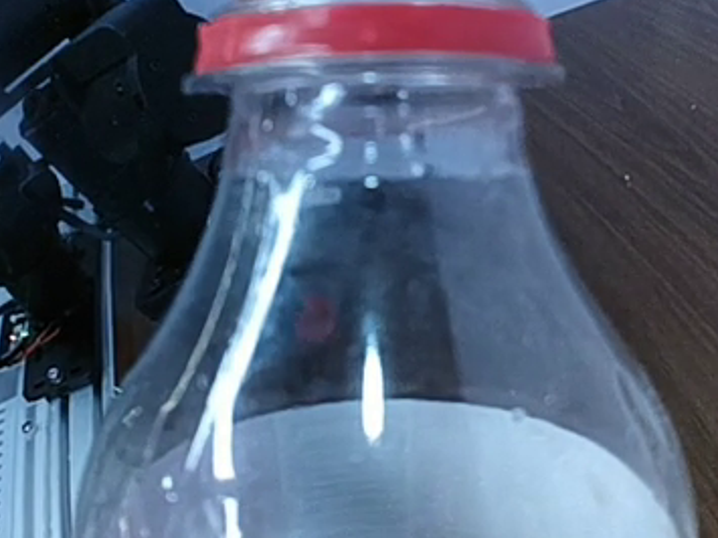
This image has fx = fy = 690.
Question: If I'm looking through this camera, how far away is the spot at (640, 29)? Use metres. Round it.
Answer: 0.63 metres

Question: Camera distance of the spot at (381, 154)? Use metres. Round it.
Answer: 0.06 metres

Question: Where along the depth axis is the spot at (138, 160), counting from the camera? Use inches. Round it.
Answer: 11 inches

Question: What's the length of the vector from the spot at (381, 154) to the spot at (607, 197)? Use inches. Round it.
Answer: 18 inches

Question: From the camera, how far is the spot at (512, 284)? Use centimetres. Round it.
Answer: 6 centimetres

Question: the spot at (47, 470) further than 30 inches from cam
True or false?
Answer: false

